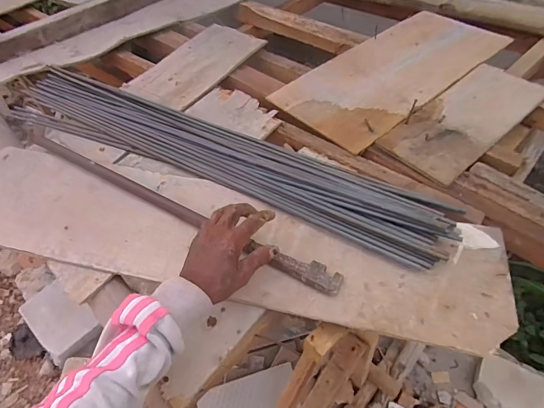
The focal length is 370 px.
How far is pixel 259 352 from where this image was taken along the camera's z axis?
4.282ft

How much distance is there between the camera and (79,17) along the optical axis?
1094 mm

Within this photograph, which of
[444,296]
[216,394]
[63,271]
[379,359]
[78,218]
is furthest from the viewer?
[379,359]

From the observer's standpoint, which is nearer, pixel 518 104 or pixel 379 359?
pixel 518 104

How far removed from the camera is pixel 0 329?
4.921ft

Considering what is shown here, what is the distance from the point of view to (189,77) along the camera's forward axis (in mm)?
899

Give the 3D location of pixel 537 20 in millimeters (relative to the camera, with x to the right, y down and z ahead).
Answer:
(734, -509, 1080)

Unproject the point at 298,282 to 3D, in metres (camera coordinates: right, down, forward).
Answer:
(0.037, 0.110, 0.528)

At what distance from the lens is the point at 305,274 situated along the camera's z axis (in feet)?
1.717

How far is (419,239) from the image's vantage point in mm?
561

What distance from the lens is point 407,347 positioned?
53.36 inches

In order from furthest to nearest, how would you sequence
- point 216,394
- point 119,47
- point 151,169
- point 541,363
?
point 541,363
point 216,394
point 119,47
point 151,169

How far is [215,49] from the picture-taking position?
95.3 cm

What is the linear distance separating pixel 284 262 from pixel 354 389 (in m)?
0.964

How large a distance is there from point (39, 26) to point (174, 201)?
830 mm

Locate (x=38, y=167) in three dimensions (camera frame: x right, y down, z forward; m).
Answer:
(-0.467, -0.074, 0.724)

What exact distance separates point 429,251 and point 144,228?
0.436 metres

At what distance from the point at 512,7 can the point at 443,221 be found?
908 mm

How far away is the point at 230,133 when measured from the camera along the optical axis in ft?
2.469

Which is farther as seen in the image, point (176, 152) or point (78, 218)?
point (176, 152)

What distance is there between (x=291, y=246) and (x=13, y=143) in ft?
2.327

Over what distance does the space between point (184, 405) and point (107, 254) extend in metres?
0.260

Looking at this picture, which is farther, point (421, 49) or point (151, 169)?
point (421, 49)
